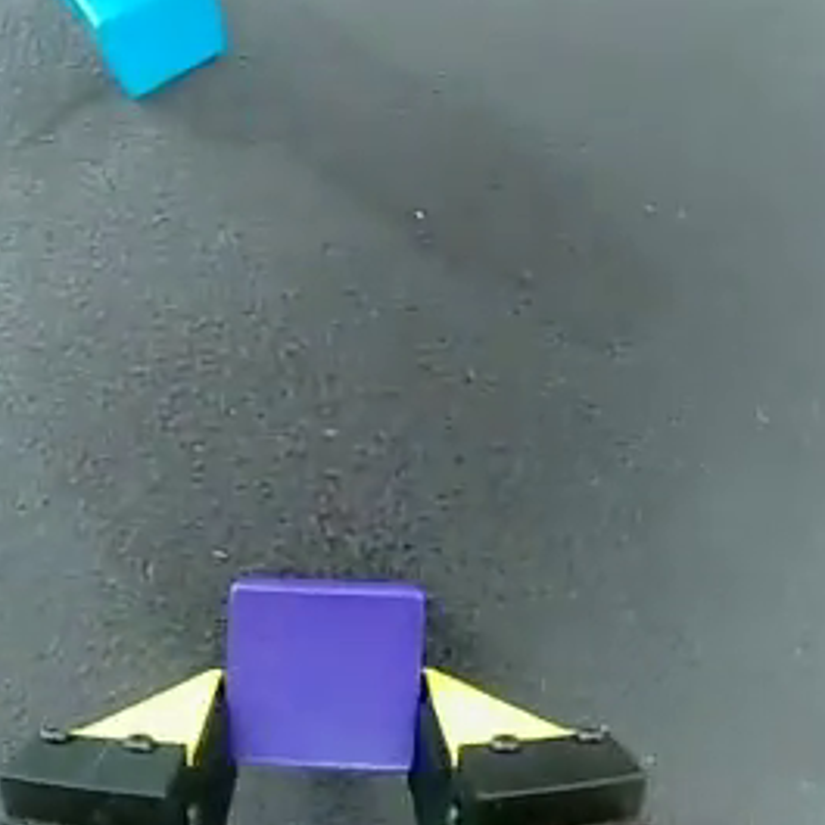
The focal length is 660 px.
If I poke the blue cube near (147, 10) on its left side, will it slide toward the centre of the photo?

yes

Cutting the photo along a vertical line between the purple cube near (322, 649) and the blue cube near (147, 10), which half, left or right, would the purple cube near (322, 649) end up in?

right

